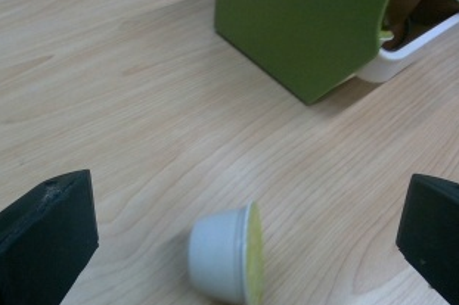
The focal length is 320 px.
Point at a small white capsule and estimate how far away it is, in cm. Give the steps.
Position in the image: (229, 257)
Endpoints: (225, 211), (225, 301)
Apparent size = 301 - 211 = 90 px
Real size ~ 4.0 cm
Depth = focal length * real size / apparent size = 320 * 4.0 / 90 = 14.2 cm
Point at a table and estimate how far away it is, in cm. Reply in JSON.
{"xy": [52, 86], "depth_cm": 24.4}
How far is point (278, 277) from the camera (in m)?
0.175
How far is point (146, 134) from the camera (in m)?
0.224
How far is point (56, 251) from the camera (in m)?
0.072
